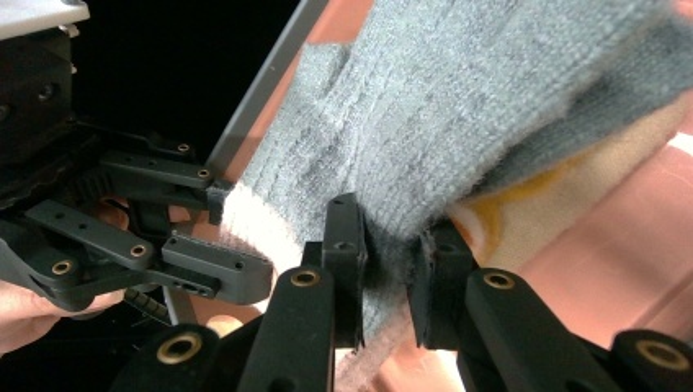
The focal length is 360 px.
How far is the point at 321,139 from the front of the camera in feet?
0.400

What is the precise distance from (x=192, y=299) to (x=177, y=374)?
17.6cm

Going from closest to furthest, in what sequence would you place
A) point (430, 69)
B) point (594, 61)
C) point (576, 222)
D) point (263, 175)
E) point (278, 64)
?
point (594, 61) < point (430, 69) < point (263, 175) < point (576, 222) < point (278, 64)

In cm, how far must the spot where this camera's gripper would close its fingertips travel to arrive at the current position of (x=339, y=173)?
1.7

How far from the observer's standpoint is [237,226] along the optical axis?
0.151 m

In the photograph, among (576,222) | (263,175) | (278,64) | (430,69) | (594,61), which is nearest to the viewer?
(594,61)

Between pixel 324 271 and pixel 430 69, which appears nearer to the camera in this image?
pixel 324 271

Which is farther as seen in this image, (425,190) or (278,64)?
(278,64)

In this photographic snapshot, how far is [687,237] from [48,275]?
22.6cm

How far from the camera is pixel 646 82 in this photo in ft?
0.258

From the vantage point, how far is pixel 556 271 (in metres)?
0.158

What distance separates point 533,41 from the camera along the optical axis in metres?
0.075

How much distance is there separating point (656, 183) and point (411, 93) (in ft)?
0.390

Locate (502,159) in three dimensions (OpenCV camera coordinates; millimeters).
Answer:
(41, -10, 93)

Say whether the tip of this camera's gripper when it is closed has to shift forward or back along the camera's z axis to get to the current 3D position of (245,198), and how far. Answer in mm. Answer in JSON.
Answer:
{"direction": "forward", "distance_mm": 34}

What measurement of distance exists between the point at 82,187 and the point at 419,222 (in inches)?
5.88

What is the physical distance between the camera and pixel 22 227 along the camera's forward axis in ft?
0.420

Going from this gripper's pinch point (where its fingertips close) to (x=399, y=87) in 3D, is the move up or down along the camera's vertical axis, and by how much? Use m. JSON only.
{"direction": "up", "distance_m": 0.037}

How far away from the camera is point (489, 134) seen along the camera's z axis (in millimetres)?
80

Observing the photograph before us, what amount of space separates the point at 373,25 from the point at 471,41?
0.049 metres

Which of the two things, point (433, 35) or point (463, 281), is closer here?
point (463, 281)

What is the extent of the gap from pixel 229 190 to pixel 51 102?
0.078m

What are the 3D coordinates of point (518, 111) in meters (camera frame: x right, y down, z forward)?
(0.037, -0.018, 0.076)

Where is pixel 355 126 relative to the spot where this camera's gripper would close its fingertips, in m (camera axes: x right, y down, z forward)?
(-0.006, -0.029, 0.003)

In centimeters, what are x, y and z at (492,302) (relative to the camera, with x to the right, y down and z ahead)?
(2.6, 1.9, 6.2)

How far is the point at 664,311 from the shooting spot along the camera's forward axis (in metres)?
0.135

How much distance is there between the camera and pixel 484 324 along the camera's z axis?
60mm
